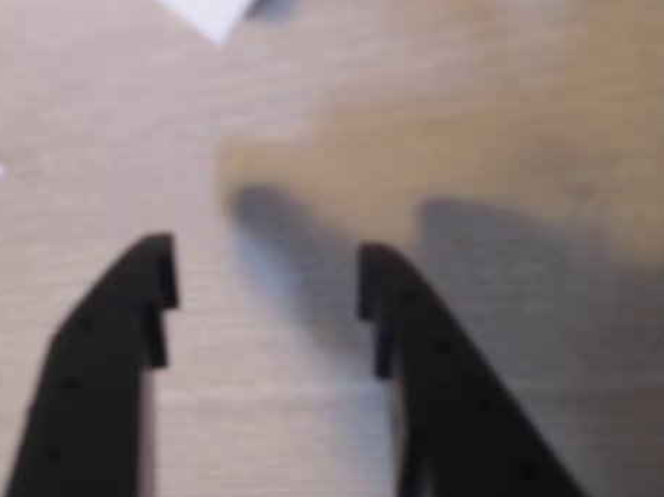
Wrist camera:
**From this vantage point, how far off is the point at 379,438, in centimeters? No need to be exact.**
15 centimeters

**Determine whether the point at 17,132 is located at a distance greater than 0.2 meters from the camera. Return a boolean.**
False

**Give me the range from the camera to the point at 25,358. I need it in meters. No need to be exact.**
0.15 meters

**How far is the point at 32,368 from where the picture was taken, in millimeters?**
153 millimeters

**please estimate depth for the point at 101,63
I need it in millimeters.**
138 millimeters

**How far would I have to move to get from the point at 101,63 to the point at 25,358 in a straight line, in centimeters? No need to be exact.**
10 centimeters

